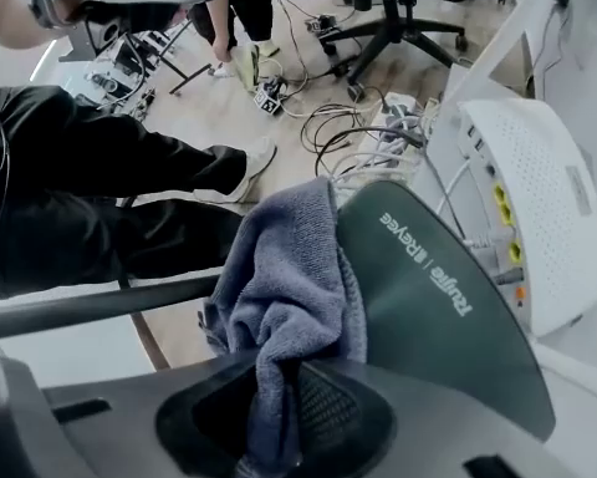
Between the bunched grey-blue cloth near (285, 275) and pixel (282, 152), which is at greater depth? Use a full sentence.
Between the bunched grey-blue cloth near (285, 275) and pixel (282, 152), the more distant from the lens is pixel (282, 152).
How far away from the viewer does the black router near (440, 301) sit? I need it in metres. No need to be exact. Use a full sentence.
The distance between the lens and the black router near (440, 301) is 0.08 m.
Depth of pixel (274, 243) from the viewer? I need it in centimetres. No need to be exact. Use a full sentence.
The range from the camera to pixel (274, 243) is 11 cm.
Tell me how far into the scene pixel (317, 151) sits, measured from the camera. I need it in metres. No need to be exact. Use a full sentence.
Pixel (317, 151) appears at a camera distance of 0.64 m.
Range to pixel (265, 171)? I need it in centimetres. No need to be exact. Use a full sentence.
The camera is separated from pixel (265, 171) by 72 cm.
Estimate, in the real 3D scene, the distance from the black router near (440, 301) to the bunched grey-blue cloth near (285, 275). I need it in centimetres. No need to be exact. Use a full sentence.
Measured in 3D, the distance from the black router near (440, 301) to the bunched grey-blue cloth near (285, 275) is 9 cm.
